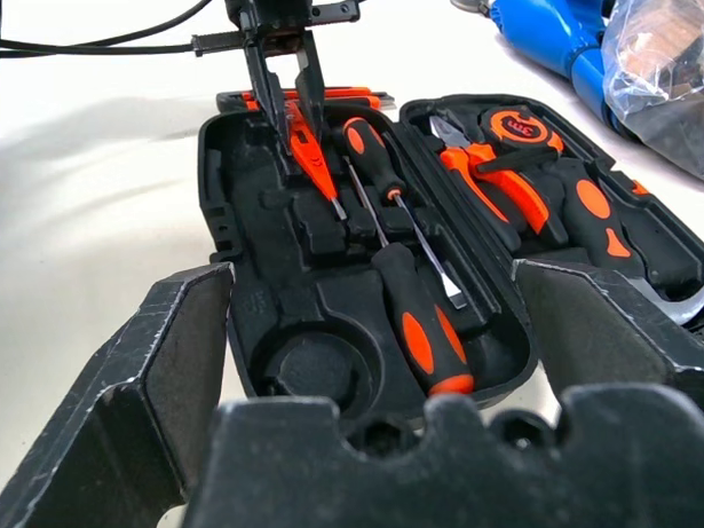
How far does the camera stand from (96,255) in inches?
9.96

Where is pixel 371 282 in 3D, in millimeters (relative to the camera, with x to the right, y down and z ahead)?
(10, 10, 239)

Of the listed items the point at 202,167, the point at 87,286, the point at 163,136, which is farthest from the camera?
the point at 163,136

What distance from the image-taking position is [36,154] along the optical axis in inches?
12.03

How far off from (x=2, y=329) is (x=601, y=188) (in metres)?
0.378

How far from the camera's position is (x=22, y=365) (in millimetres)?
204

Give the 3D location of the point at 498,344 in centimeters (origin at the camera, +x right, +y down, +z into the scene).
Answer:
(7.5, 4.1, 23.2)

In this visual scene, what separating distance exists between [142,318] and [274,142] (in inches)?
10.76

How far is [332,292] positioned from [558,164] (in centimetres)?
20.8

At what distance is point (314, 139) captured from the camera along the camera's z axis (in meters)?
0.303

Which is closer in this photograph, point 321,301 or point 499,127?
point 321,301

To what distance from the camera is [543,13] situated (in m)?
0.478

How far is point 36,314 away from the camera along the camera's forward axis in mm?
223

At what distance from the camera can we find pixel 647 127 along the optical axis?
36.6cm

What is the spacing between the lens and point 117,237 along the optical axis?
26.4 cm

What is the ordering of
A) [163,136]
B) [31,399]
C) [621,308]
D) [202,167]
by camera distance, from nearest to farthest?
[621,308]
[31,399]
[202,167]
[163,136]

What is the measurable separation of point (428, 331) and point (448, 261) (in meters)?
0.057

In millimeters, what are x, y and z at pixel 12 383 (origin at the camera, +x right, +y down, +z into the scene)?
(-154, 54, 197)

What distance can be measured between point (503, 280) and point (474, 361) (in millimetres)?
49

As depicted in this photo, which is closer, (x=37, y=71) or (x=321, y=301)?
(x=321, y=301)

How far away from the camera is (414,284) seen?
24.1 centimetres

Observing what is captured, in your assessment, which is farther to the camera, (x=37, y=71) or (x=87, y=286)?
(x=37, y=71)

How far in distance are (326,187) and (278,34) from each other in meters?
0.100
